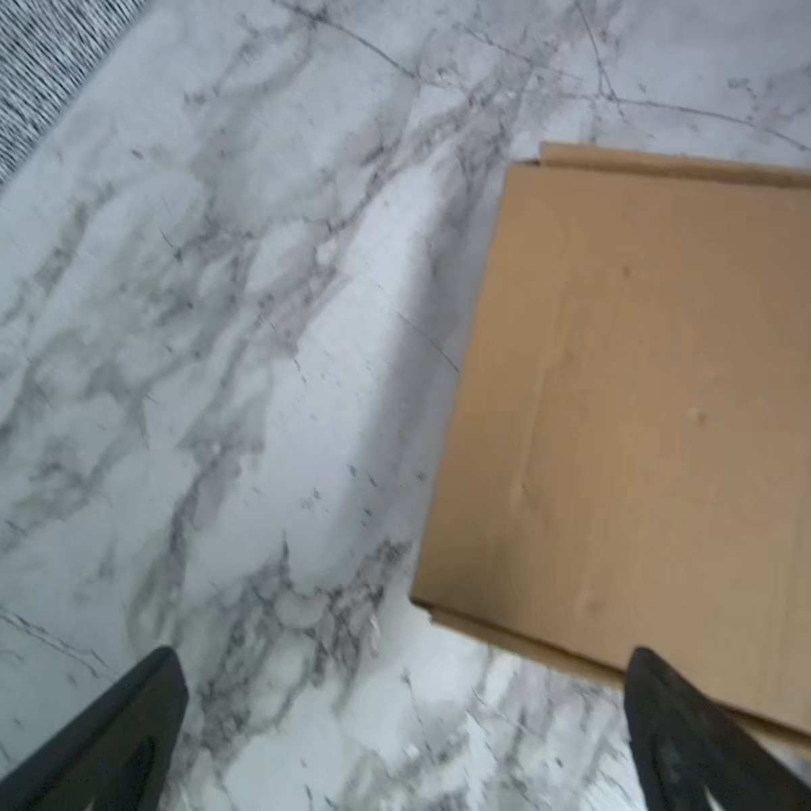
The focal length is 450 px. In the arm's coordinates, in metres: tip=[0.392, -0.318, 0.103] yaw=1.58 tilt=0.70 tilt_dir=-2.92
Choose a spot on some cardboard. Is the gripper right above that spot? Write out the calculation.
Cardboard: at (732, 474)
Where the gripper would land: (433, 599)
Offset right in the image ~ 0.087 m
Offset up in the image ~ 0.040 m
Image right, in the arm's axes = (cos(yaw), sin(yaw)) = (cos(1.58), sin(1.58)) = (-0.009, 1.000)
Image up, in the arm's axes = (-sin(yaw), cos(yaw)) = (-1.000, -0.009)
Move = offset right * image right + offset up * image up = 0.087 * (-0.009, 1.000) + 0.040 * (-1.000, -0.009) = (-0.041, 0.087) m
Goal = tip + move = (0.392, -0.318) + (-0.041, 0.087) = (0.351, -0.231) m
Distance to move = sqrt((-0.041)**2 + 0.087**2) = 0.096 m
Lined up (within 0.02 m)? 0.096 >= 0.02, so no
